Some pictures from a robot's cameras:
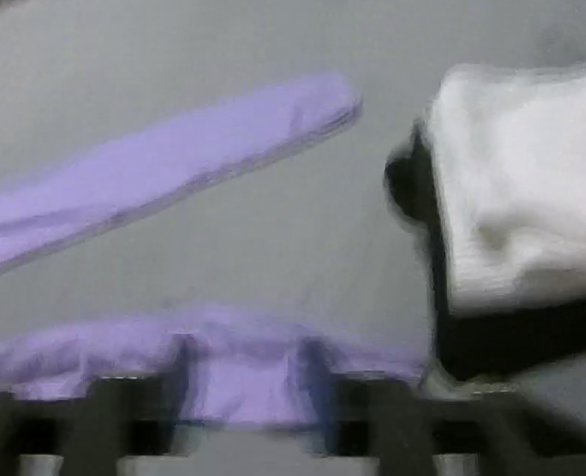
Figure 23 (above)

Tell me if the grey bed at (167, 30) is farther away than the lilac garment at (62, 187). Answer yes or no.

yes

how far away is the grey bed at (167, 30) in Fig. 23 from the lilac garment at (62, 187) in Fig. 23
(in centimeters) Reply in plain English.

Just about 39.6 centimeters.

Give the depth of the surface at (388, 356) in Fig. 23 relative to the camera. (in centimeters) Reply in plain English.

Close to 28.1 centimeters.

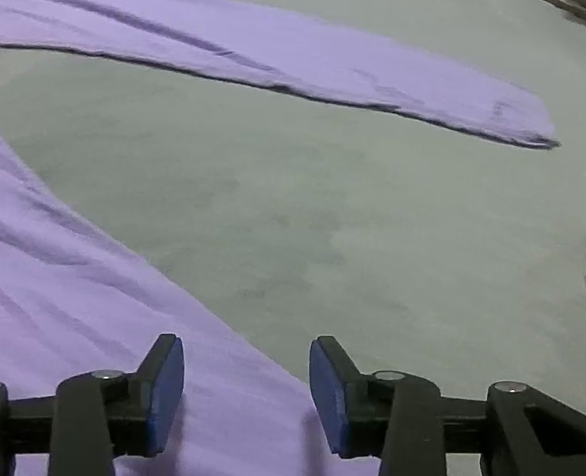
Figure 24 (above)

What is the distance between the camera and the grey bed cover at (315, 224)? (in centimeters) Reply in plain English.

Roughly 26.4 centimeters from the viewpoint.

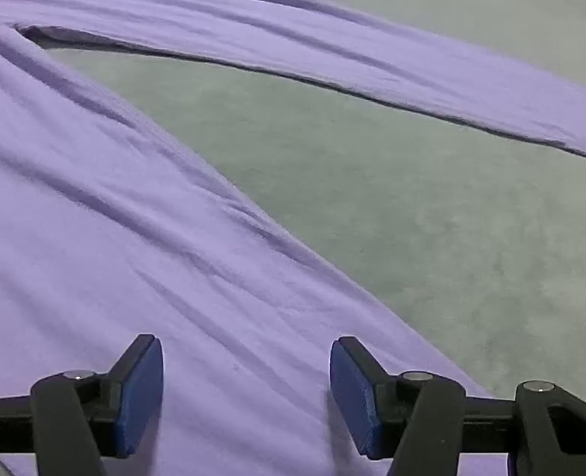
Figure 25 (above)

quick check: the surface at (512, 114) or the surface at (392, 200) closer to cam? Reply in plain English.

The nearer one is the surface at (392, 200).

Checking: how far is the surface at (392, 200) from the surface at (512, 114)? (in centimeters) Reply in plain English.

The distance is about 15.2 centimeters.

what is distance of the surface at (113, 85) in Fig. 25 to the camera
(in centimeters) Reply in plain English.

Maybe 29.0 centimeters.

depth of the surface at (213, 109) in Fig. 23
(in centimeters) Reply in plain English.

Somewhere near 53.7 centimeters.

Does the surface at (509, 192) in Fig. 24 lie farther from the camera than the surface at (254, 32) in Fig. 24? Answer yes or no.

no

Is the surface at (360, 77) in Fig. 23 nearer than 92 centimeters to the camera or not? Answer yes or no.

yes

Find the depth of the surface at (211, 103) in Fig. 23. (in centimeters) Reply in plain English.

Estimated at 55.3 centimeters.

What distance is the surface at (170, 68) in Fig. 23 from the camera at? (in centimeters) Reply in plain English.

About 65.3 centimeters.

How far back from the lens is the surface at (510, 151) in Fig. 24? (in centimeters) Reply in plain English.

About 37.4 centimeters.

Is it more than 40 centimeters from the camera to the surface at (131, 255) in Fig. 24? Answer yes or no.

no

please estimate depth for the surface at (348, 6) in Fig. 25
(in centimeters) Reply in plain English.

About 41.8 centimeters from the camera.

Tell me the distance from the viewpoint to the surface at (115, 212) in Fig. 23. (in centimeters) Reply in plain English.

That's 44.2 centimeters.

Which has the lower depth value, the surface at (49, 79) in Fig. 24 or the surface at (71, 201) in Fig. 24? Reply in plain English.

the surface at (71, 201) in Fig. 24

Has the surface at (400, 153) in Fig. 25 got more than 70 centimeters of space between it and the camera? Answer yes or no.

no

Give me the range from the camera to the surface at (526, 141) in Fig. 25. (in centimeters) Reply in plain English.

Close to 33.3 centimeters.

